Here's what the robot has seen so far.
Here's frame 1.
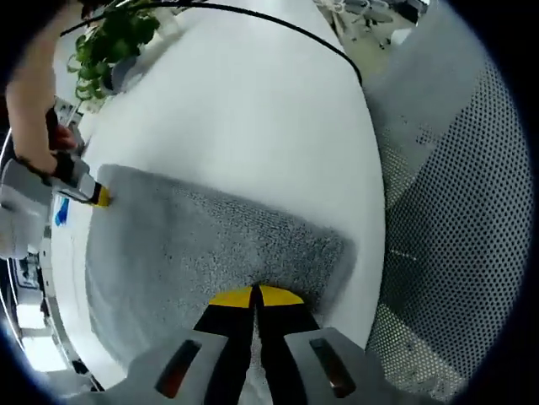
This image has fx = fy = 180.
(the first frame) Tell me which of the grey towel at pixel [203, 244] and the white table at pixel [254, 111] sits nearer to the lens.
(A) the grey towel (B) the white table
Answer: A
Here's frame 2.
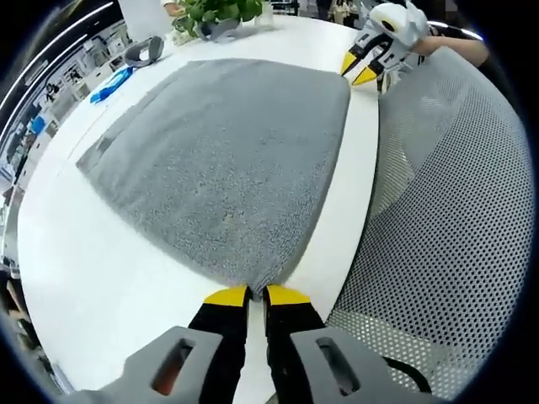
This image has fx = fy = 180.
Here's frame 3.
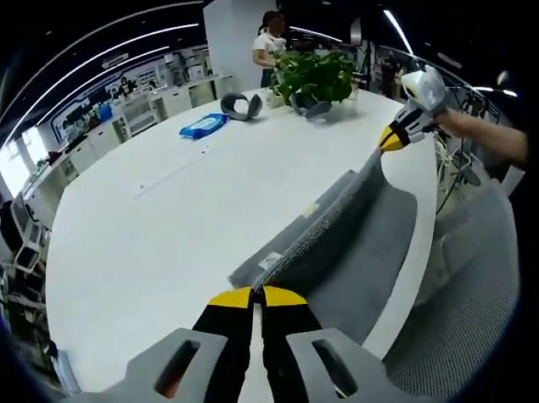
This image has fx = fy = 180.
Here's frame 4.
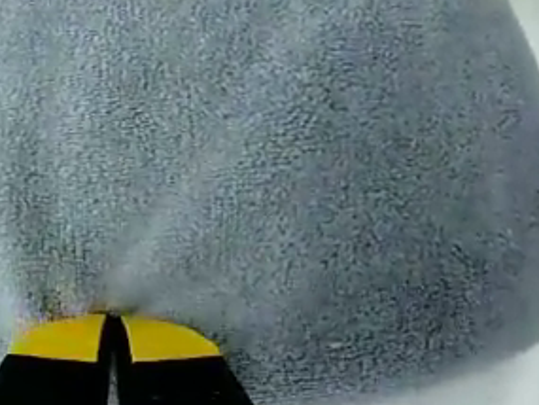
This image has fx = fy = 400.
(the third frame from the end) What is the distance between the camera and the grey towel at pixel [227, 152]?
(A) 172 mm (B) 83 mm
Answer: A
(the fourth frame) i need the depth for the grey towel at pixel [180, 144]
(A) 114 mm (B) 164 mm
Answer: A
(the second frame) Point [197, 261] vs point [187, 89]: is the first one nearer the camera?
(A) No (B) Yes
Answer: B
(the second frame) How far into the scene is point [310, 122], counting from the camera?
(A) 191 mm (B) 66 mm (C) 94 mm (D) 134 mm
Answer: A
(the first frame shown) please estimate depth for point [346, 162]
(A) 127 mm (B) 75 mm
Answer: A
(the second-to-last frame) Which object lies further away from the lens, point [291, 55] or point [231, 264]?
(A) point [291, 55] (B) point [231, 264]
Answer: A
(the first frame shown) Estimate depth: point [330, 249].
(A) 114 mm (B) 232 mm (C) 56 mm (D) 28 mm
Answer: A
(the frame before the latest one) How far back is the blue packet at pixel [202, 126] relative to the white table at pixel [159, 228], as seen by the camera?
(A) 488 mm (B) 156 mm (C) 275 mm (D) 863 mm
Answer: C
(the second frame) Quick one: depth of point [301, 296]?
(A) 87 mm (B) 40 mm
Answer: A
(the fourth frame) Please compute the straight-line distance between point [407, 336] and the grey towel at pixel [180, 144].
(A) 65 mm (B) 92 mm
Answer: B
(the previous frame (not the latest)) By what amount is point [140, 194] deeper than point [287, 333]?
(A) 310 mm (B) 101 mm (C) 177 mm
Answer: A
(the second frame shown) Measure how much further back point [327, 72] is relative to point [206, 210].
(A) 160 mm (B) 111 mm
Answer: B
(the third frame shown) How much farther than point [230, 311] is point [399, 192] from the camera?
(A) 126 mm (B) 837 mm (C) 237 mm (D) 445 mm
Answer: C
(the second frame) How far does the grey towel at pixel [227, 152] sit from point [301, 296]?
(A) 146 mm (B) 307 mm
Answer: A
